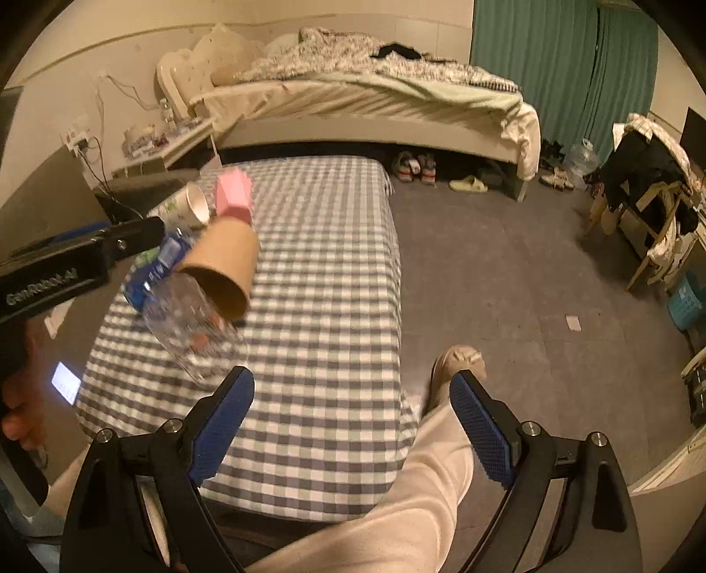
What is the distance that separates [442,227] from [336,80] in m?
0.895

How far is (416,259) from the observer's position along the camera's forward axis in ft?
3.411

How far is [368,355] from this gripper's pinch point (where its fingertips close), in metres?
0.121

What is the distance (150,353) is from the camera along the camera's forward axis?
0.788 ft

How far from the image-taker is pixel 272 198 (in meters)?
0.414

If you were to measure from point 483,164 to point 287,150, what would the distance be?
1286 mm

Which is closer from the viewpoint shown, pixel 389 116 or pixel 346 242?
pixel 346 242

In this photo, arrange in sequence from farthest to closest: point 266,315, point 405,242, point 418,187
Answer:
point 418,187 → point 405,242 → point 266,315

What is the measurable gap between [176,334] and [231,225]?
13.9cm

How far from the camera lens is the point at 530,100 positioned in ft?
5.979

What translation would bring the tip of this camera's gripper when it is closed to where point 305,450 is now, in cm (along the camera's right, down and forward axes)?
(-3.9, 8.9, 6.4)

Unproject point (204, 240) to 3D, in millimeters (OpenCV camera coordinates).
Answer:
(-147, -55, 238)

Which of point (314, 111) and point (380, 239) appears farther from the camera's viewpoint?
point (314, 111)

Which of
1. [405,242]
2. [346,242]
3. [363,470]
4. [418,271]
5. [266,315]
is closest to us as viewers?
[363,470]

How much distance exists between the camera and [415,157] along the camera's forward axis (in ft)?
4.576

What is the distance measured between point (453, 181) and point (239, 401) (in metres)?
1.615

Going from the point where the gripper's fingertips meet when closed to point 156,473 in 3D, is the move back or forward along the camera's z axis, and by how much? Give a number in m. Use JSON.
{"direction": "back", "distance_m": 0.083}

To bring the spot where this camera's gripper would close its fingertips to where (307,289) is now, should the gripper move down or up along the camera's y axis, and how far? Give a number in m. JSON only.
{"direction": "up", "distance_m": 0.043}

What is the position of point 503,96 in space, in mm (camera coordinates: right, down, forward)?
(735, -975, 903)

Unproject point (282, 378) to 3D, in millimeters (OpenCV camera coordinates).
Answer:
(-64, 74, 233)

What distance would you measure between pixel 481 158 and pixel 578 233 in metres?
0.815

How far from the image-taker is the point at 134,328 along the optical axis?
258mm

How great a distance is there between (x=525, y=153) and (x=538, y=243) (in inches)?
19.18

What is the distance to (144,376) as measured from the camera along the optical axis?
223 millimetres

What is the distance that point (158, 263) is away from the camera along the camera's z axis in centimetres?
24.4

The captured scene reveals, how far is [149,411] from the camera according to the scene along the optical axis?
20.0cm

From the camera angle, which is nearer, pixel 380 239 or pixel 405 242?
pixel 380 239
